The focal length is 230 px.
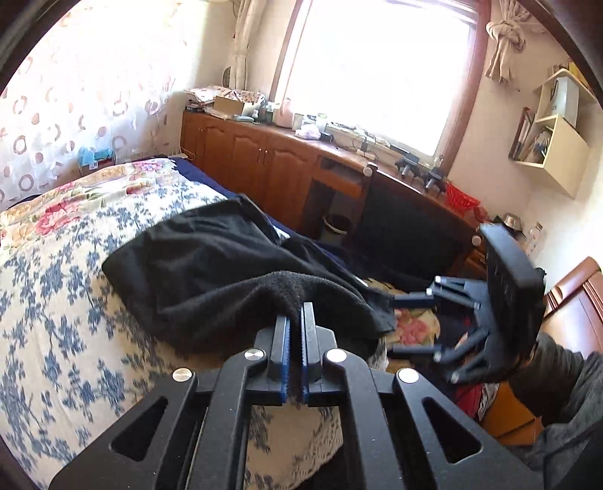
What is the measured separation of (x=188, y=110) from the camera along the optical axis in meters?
1.68

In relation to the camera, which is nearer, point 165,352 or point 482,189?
point 165,352

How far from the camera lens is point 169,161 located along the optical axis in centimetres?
121.9

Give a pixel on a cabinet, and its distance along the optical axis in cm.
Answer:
(263, 158), 143.3 cm

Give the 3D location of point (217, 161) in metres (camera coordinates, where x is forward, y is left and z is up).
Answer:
(1.678, 0.623, 0.730)

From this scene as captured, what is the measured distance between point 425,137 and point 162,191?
1.54 meters

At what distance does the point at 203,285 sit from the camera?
9.04 inches

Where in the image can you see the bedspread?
[56, 301]

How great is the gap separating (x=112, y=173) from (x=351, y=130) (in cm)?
153.5

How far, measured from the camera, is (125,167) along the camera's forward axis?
1.02 m

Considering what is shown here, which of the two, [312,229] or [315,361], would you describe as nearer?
[315,361]

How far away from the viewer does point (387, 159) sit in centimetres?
132.6

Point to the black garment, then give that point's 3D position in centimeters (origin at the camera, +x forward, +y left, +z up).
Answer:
(211, 264), at (24.4, 9.3, -1.1)

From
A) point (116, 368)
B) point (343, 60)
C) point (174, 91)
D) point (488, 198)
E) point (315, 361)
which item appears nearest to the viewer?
point (315, 361)

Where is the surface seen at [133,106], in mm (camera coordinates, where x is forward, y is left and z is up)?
(1250, 1318, 1192)

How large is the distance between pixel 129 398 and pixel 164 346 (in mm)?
69

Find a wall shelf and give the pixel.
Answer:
(557, 124)

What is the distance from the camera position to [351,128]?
145.7 cm

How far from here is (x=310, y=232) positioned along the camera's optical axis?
1617mm

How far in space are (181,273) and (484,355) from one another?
310 millimetres

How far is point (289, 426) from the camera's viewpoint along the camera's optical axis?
0.561 feet

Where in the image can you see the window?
(377, 68)
